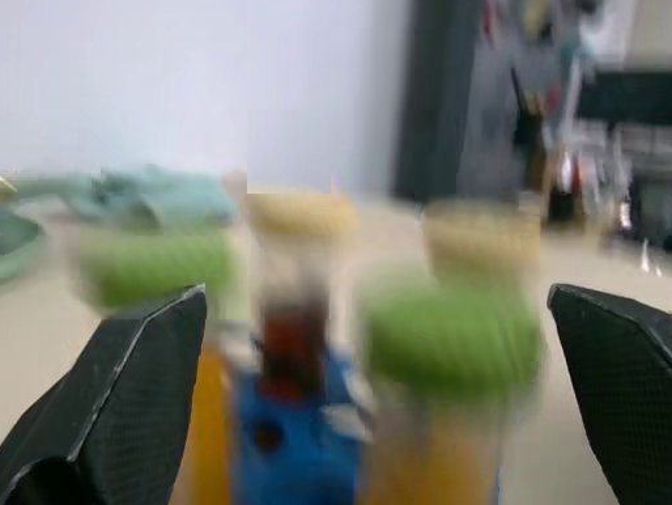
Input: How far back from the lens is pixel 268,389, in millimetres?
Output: Pixel 268,389 is at a depth of 195 mm.
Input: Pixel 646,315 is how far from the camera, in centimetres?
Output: From the lens, pixel 646,315 is about 7.5 cm away.
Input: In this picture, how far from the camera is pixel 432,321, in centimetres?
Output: Pixel 432,321 is at a depth of 9.0 cm.
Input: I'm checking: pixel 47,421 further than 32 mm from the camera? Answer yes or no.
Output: yes
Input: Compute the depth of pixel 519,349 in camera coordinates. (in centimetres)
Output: Pixel 519,349 has a depth from the camera of 8.5 cm.
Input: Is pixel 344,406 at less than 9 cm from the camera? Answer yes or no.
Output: no
